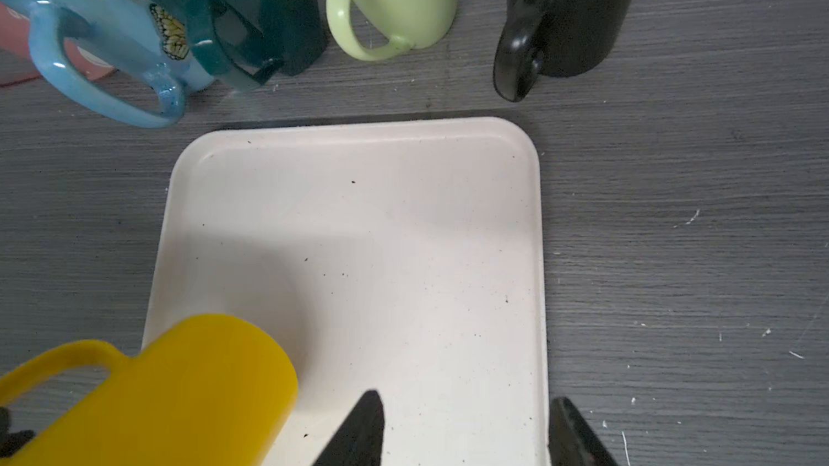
[request] Quick one, camera's view: which side of the yellow mug located at <150, 458> is closer to the gripper, left or right?
[reply] Right.
[request] Suppose you list the objects from nearest to farthest relative to the camera. Is the butterfly mug located at <84, 12> listed later than the yellow mug located at <150, 458>?
[reply] Yes.
[request] Starting at the middle of the photo, does the path to the yellow mug located at <150, 458> head towards or away from the left border?
[reply] Towards.
[request] Making a collage where they overlap and the real depth order is kept, which of the butterfly mug located at <84, 12> or the yellow mug located at <150, 458> goes behind?
[reply] The butterfly mug.
